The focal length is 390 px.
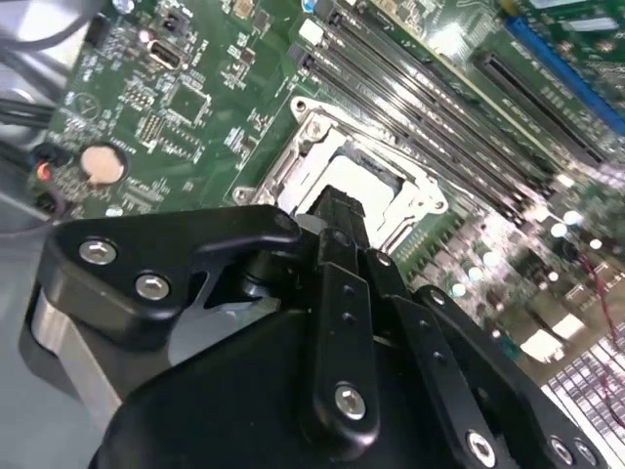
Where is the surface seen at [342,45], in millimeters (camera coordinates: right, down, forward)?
(14, -86, 177)

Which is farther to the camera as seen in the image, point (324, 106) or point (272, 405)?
point (324, 106)

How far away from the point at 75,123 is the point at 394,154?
162 mm

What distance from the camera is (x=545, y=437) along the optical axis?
8.0 centimetres

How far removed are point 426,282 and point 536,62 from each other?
131 millimetres

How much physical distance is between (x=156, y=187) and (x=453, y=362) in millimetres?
175

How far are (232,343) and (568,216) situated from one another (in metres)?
0.220

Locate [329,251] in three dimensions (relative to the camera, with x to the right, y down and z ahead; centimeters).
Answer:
(0.5, 0.6, 11.5)

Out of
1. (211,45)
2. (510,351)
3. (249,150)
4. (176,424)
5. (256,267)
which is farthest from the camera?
(510,351)

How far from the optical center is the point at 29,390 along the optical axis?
27.5 centimetres

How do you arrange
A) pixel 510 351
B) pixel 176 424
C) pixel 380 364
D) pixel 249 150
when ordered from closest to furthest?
pixel 176 424 < pixel 380 364 < pixel 249 150 < pixel 510 351

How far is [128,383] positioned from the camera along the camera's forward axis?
0.213 feet

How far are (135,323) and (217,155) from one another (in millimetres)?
147

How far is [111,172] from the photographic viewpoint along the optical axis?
0.645ft

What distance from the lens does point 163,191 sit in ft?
0.684

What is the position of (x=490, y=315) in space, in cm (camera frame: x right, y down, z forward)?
(12.0, 5.6, 25.8)

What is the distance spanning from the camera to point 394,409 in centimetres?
7.5

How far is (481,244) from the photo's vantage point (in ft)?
0.766

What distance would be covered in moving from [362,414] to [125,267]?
51mm

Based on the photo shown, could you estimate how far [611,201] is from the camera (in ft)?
0.738

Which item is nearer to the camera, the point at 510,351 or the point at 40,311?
the point at 40,311

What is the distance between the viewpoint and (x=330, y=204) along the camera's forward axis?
150mm

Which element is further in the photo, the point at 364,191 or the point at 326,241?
the point at 364,191
